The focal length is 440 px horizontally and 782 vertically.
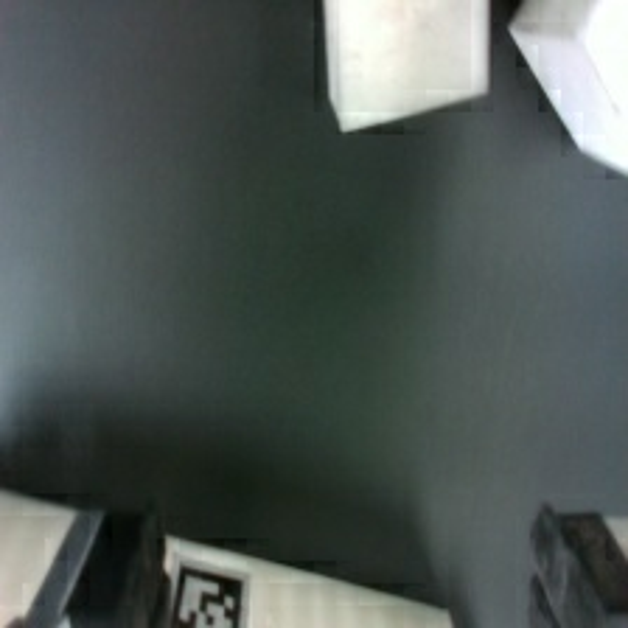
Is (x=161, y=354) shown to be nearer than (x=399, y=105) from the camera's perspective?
No

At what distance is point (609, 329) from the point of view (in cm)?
13.9

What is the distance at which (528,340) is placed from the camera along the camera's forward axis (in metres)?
0.14

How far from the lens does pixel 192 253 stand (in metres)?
0.12

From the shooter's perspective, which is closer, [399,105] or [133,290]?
[399,105]

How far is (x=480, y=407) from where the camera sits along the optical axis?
0.463 feet

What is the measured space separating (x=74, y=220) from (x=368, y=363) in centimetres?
8.6

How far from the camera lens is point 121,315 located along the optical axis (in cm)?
12.6

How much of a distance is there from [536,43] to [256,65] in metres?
0.07

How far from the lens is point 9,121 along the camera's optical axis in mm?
113

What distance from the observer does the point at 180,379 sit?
0.13 m

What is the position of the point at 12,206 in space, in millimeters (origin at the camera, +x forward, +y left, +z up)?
(118, 81, 15)

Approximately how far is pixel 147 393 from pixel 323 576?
0.217 feet

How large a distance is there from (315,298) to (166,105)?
0.164 ft

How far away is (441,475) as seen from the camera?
0.14 meters

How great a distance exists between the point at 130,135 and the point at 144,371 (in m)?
0.04

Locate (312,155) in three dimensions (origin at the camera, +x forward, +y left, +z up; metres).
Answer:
(0.122, 0.002, 0.024)

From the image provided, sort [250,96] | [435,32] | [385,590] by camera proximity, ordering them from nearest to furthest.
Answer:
[435,32]
[250,96]
[385,590]

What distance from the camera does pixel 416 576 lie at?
0.498 feet

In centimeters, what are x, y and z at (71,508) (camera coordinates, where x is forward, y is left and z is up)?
(13.6, 7.6, -3.5)

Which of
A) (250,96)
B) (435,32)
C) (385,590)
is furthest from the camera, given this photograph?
(385,590)

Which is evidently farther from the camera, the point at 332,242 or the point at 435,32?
the point at 332,242

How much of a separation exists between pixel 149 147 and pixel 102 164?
0.042 ft
